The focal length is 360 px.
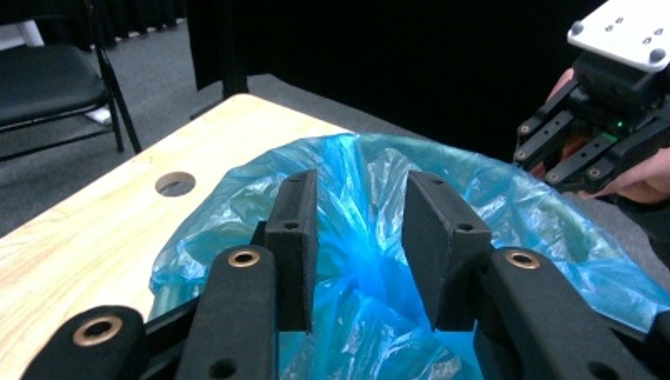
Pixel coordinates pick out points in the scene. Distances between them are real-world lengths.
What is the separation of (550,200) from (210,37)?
1455 millimetres

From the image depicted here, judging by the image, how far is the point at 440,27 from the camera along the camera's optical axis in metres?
1.12

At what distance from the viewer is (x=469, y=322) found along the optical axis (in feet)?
0.26

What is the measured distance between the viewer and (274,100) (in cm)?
170.3

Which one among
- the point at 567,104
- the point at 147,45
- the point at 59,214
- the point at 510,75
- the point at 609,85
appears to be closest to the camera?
the point at 609,85

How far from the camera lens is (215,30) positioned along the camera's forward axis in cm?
138.4

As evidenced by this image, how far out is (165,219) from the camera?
42.1 centimetres

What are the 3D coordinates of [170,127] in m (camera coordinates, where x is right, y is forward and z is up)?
(-0.718, 1.565, 0.273)

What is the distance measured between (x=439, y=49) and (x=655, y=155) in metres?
1.02

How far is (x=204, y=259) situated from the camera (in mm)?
132

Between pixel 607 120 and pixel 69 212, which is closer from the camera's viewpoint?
pixel 607 120

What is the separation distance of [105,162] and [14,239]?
112.2 centimetres

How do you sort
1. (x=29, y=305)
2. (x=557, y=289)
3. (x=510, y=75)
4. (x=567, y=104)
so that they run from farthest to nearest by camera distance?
(x=510, y=75)
(x=29, y=305)
(x=567, y=104)
(x=557, y=289)

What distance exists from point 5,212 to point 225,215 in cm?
141.5

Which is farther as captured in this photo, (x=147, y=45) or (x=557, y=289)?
(x=147, y=45)

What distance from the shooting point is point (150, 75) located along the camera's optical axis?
6.185 ft

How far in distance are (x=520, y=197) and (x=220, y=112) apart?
20.18 inches

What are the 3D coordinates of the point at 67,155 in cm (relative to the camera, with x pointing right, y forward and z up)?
(-102.5, 135.6, 13.1)

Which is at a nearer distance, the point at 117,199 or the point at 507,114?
the point at 117,199

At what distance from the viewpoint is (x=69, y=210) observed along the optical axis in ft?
1.35

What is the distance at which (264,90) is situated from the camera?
1.76 m

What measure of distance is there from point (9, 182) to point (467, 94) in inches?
62.83

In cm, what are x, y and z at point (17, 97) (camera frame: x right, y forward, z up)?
(-77.7, 86.4, 22.6)
